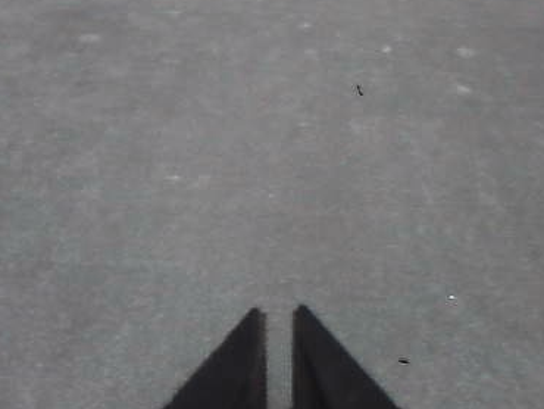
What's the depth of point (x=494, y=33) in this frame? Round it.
Approximately 0.58 m.
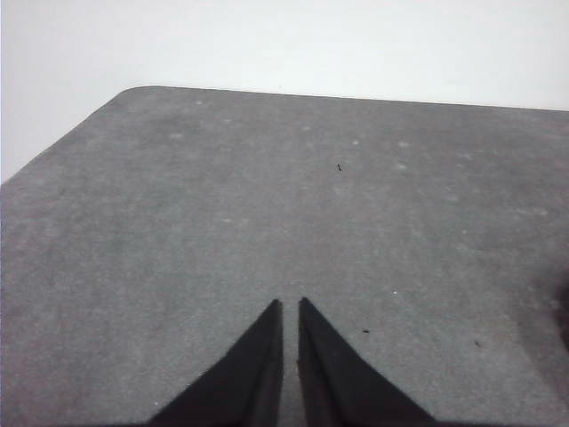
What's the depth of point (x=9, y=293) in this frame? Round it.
Approximately 0.29 m.
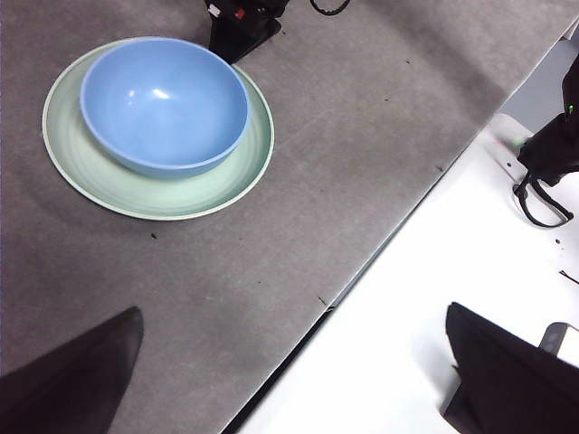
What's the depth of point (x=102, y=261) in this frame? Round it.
Approximately 0.34 m.
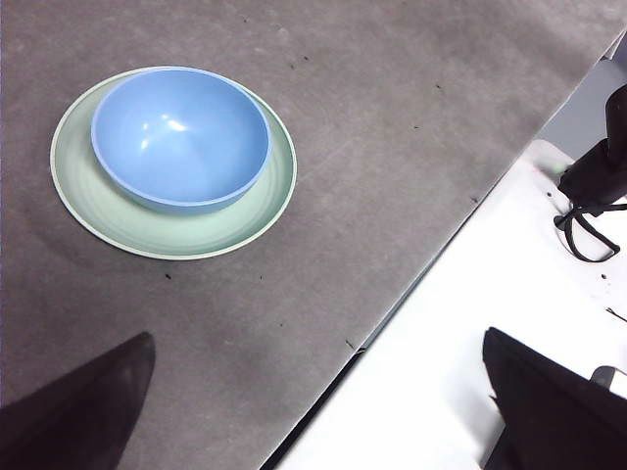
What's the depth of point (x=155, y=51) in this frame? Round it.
Approximately 0.46 m.
